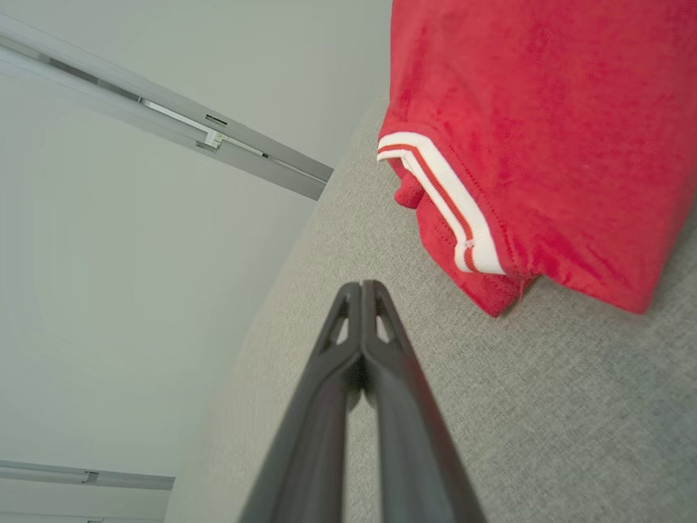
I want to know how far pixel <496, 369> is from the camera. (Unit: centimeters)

15 cm

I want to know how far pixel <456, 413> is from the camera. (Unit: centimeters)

17 cm

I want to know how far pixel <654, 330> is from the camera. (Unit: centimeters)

12 cm

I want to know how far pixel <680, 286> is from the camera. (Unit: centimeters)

11 cm

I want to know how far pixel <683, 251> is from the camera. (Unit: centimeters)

11 cm

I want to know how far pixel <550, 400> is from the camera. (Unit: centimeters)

14 cm

